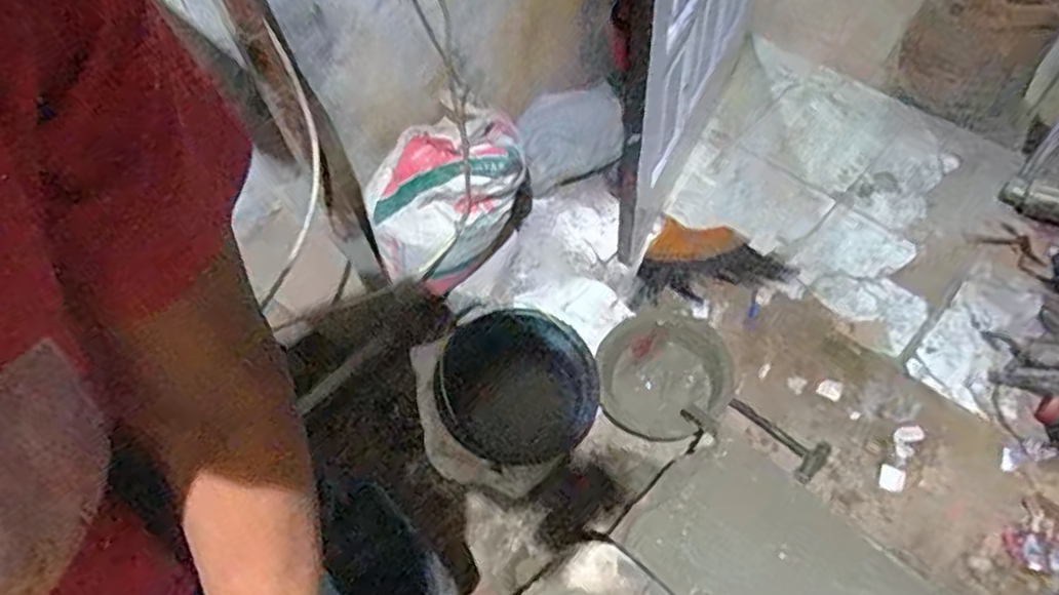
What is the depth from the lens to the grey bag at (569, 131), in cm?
168.8
